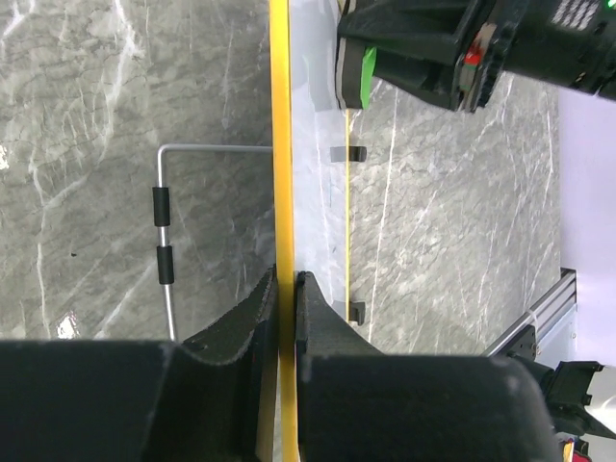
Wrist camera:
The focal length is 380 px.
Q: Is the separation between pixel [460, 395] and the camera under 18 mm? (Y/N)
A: N
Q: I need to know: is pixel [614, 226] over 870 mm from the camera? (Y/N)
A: N
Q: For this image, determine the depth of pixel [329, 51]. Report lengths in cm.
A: About 22.2 cm.
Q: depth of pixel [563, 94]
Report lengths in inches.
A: About 24.1 in.
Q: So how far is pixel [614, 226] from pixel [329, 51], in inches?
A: Roughly 26.7 in.
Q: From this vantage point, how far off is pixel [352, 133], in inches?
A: The depth is 13.9 in.
